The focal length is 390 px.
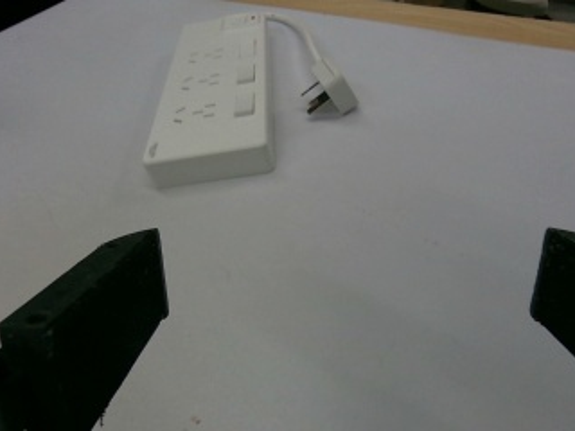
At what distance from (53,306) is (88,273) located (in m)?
0.010

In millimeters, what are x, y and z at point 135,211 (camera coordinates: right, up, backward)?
(-103, 3, -273)

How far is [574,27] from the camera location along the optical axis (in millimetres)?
369

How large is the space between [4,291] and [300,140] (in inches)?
8.37

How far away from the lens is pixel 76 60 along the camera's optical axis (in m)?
0.451

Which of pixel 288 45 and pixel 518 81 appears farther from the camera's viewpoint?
pixel 288 45

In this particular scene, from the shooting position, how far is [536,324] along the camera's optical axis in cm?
17.4

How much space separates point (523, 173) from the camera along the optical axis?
9.20 inches

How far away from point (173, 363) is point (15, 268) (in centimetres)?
13.7

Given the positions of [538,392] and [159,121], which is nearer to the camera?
[538,392]

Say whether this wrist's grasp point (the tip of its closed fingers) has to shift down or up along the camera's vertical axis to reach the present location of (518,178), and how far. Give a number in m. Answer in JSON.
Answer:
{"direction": "up", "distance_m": 0.029}

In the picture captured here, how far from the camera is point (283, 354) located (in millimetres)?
188

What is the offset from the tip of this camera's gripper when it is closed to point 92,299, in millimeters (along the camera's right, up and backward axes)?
(-50, -8, 42)

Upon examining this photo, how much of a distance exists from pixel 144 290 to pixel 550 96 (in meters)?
0.314

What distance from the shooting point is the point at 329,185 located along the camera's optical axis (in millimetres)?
256

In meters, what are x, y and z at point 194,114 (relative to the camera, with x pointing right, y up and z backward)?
(-0.068, 0.075, -0.293)

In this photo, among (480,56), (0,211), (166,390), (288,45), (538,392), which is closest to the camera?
(538,392)

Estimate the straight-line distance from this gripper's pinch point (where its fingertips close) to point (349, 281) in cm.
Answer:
10.1

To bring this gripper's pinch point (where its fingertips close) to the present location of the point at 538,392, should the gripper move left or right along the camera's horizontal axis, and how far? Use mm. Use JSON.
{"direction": "right", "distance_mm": 89}

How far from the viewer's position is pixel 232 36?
0.368 m

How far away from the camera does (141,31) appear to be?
0.475 m

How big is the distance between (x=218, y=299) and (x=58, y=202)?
6.28 inches

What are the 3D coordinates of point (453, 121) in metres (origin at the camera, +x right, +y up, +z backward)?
(0.121, 0.069, -0.276)

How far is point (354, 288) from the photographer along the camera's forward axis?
0.204 meters

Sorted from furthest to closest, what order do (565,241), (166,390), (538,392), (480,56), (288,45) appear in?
(288,45) → (480,56) → (166,390) → (538,392) → (565,241)

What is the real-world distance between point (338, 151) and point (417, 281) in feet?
0.376

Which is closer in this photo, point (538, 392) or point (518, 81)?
point (538, 392)
